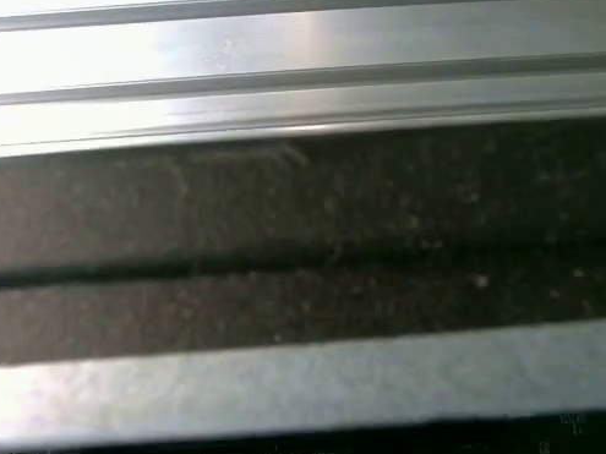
So how far away from us is the ribbed table located at (316, 37) in this picture? 0.213 metres.
So how far away from us is pixel (325, 40) in this picture? 0.213 metres.
distance from camera to pixel (456, 25)? 0.213 metres.
From this vantage point, how far off is pixel (4, 4)? 0.220 metres.
